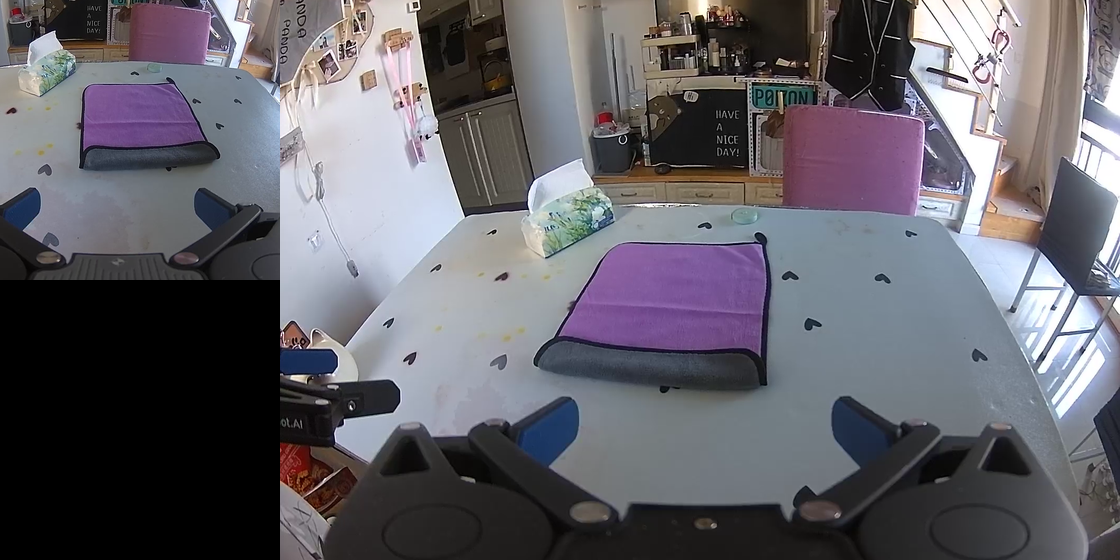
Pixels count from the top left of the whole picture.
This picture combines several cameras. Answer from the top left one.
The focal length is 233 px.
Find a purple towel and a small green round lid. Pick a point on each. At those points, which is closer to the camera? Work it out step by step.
Purple towel: pixel (137, 117), depth: about 58.0 cm
Small green round lid: pixel (154, 67), depth: about 80.4 cm
Comparison: 58.0 < 80.4
Answer: purple towel
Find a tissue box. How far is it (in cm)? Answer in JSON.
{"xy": [46, 72], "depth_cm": 61.3}
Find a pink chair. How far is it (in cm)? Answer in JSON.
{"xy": [170, 33], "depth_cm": 190.9}
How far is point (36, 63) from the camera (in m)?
0.603
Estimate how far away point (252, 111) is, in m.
0.651
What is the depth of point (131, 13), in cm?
196.0
